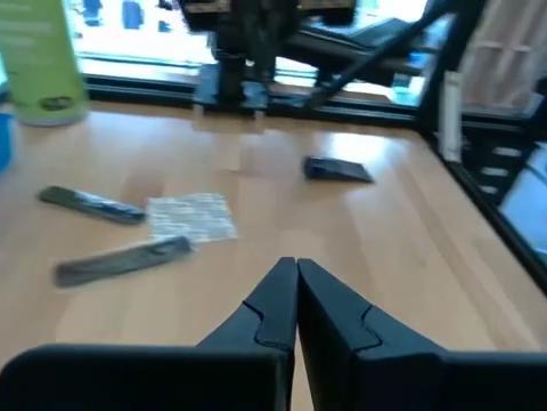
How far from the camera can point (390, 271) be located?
39.3 cm

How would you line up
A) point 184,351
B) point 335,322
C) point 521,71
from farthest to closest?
point 521,71 → point 335,322 → point 184,351

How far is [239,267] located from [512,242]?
0.341 m

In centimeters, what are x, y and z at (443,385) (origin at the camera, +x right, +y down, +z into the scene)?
(1.7, 1.7, 3.6)

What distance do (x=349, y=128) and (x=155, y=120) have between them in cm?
33.6

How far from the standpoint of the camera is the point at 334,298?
0.257 feet

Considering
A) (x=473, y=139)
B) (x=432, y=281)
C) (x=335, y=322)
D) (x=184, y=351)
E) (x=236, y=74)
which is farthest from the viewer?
(x=473, y=139)

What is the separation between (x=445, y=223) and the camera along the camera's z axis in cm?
47.8

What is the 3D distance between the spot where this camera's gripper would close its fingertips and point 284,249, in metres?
0.288

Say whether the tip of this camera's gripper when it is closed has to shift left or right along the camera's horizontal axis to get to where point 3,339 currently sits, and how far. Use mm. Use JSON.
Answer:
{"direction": "left", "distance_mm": 213}

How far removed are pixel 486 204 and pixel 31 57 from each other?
0.648m

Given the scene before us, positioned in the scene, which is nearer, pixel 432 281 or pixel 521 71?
pixel 432 281

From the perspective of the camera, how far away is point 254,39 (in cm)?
36.3

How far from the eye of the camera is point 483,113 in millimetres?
750

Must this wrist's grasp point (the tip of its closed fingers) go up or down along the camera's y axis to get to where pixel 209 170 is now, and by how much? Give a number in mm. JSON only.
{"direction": "up", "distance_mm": 67}

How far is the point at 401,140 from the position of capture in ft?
2.157

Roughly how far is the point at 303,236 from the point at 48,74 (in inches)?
16.28

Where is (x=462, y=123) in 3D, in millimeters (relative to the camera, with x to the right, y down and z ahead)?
(351, -152, 699)

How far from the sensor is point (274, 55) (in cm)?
36.8

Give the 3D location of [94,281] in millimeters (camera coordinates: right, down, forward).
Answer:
(-163, 69, 327)

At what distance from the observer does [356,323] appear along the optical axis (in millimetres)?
67

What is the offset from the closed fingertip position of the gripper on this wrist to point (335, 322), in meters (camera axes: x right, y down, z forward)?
(0.005, 0.001, -0.042)

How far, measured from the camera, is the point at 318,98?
25.54 inches

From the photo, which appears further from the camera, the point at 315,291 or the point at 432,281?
the point at 432,281

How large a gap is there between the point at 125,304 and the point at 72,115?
0.365m

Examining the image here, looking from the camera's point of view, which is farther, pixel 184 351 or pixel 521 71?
pixel 521 71

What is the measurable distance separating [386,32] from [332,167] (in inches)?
24.61
